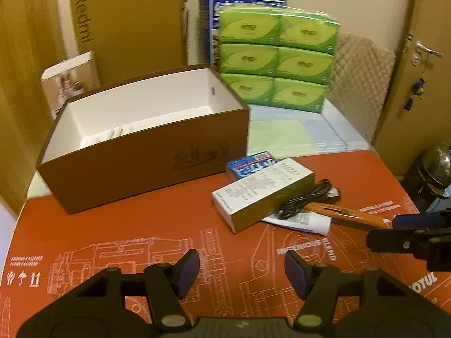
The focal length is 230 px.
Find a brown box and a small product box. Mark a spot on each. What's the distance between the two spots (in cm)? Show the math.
Brown box: pixel (154, 131), depth ≈ 28.8 cm
Small product box: pixel (257, 195), depth ≈ 30.5 cm
Difference across the image ≈ 16.2 cm
Depth difference = 30.5 - 28.8 = 1.7 cm
Total distance = sqrt(difference across the image^2 + depth difference^2) = sqrt(16.2^2 + 1.7^2) = 16.3 cm
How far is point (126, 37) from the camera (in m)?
0.44
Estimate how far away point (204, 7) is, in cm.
43.9
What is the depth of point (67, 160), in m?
0.25
